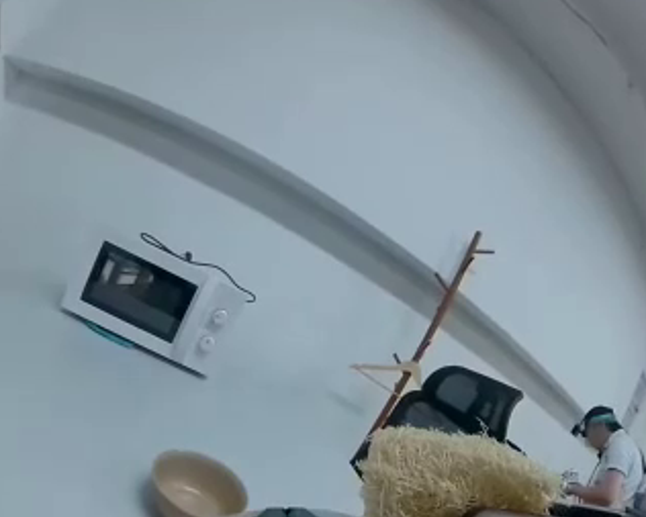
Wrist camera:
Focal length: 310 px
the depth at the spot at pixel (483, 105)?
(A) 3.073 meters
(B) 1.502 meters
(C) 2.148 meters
(B)
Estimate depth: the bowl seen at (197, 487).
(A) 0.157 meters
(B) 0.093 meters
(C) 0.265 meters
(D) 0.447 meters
(C)
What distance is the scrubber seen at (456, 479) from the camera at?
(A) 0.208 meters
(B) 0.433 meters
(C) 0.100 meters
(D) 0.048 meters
(C)
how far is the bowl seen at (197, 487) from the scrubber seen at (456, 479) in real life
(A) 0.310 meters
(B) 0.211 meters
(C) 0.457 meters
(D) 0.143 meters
(A)
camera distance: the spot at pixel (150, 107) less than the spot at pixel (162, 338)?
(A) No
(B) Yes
(A)
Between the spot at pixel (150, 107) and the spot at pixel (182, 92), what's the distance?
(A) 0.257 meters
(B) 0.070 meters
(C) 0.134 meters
(C)
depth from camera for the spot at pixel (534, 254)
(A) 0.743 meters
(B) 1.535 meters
(B)
